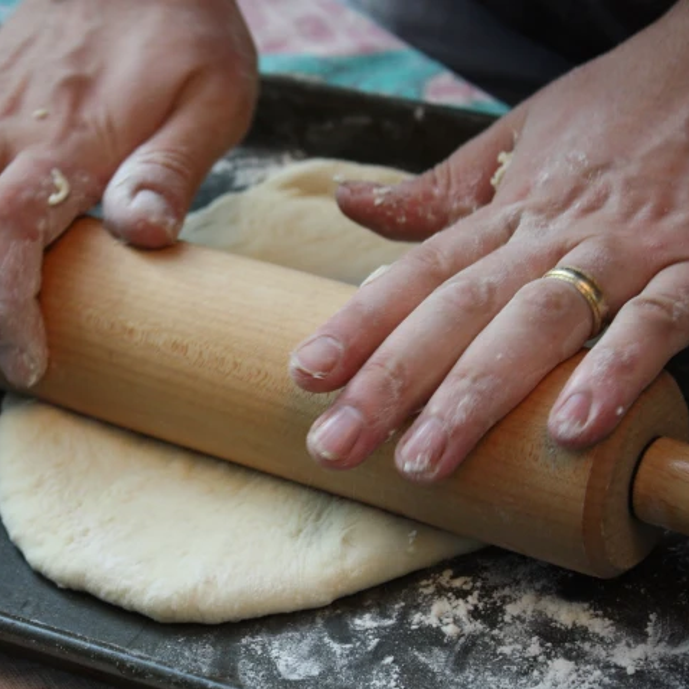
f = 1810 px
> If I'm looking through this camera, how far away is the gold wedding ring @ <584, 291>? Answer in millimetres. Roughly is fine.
547
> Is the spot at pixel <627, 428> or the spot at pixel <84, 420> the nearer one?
spot at pixel <627, 428>
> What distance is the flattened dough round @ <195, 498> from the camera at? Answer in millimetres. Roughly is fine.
597
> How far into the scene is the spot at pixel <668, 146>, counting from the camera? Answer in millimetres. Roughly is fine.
580
